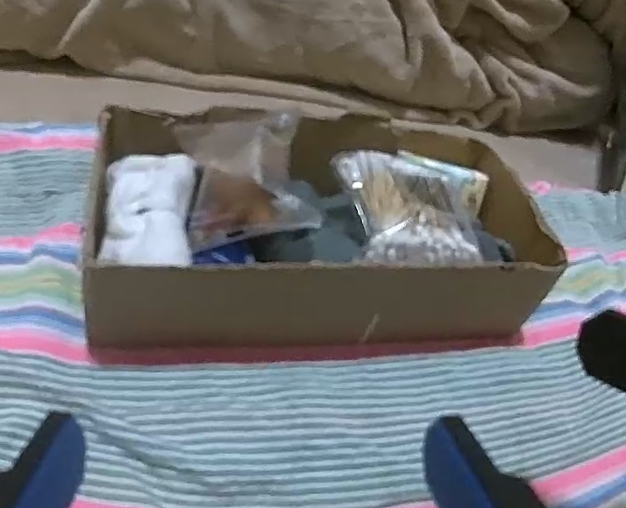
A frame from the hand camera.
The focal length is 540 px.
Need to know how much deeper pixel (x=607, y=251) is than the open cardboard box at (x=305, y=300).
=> approximately 7.9 inches
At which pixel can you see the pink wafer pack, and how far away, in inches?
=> I'd need a view that shows the pink wafer pack, and this one doesn't.
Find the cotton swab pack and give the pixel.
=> (x=416, y=213)
